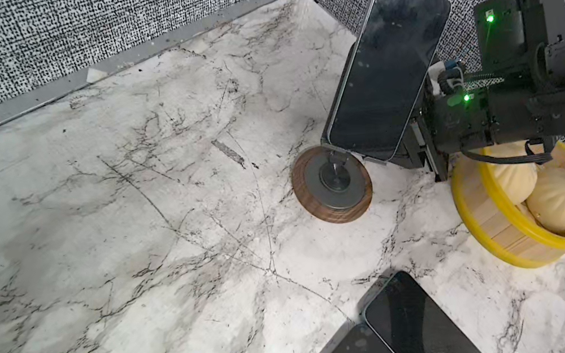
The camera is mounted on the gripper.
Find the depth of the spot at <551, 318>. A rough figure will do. 15 in.
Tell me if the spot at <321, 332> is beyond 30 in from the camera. No.
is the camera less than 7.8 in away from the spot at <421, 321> No.
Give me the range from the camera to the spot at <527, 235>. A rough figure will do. 15 in.
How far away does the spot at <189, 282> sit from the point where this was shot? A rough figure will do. 13 in.
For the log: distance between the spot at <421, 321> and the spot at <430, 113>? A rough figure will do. 8 in.
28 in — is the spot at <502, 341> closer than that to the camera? Yes.
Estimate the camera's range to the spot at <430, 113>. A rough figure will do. 15 in.
